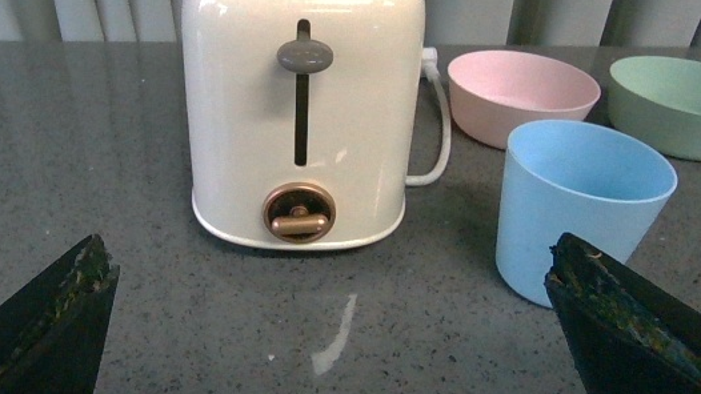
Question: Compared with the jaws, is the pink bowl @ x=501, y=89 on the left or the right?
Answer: right

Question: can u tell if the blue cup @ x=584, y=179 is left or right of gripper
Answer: right

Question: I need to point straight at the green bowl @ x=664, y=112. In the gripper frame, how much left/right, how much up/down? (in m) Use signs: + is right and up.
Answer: 0.289, -0.120

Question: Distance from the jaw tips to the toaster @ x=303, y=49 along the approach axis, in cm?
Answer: 13.8

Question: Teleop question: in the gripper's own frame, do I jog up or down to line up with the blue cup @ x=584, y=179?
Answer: down

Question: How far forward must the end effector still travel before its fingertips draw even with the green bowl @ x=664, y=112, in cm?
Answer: 27.6

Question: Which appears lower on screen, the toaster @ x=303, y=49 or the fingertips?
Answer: the fingertips

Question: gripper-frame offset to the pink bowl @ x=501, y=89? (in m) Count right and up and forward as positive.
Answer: 0.205, -0.147, 0.372

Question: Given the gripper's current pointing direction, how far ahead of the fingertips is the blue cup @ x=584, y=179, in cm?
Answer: 16.7

